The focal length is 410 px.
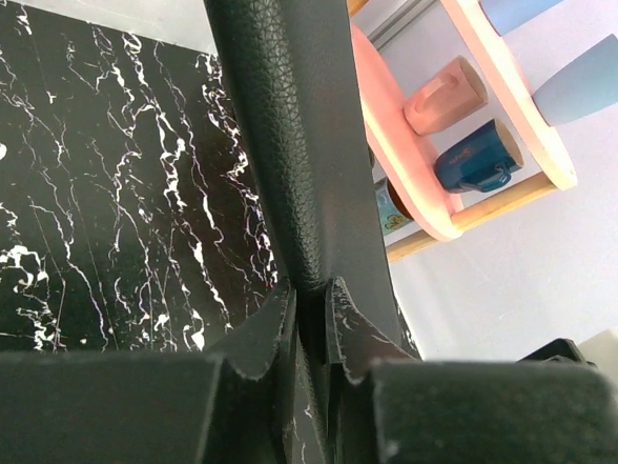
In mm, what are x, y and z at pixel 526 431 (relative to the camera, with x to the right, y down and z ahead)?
(16, 15, 30)

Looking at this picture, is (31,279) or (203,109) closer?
(31,279)

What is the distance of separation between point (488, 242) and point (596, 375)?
29.64 inches

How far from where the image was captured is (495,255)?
0.720 metres

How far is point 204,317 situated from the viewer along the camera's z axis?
0.491 metres

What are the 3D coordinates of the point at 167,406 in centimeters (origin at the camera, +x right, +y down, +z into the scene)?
(-1.2, 1.5, 3.4)

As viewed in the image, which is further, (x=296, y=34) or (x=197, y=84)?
(x=197, y=84)

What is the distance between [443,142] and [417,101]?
11.2 cm

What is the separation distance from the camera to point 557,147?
0.529 m

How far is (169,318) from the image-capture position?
0.461m

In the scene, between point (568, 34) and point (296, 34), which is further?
point (568, 34)

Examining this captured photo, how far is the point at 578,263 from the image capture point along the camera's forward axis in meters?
0.641

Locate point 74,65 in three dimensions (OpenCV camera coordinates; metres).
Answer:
(-0.292, -0.207, 0.509)

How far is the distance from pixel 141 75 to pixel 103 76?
5.7cm

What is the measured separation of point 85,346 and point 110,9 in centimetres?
44.1

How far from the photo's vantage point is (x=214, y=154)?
24.15 inches

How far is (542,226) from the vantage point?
26.23 inches

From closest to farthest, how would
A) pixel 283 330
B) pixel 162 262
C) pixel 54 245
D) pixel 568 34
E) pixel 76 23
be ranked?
pixel 283 330
pixel 54 245
pixel 162 262
pixel 76 23
pixel 568 34

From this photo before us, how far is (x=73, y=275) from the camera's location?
0.411 metres

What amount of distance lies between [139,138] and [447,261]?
1.874 feet

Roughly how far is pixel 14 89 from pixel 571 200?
2.515 feet

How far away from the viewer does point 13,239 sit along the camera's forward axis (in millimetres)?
387

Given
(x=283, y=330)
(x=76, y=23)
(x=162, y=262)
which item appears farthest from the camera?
(x=76, y=23)
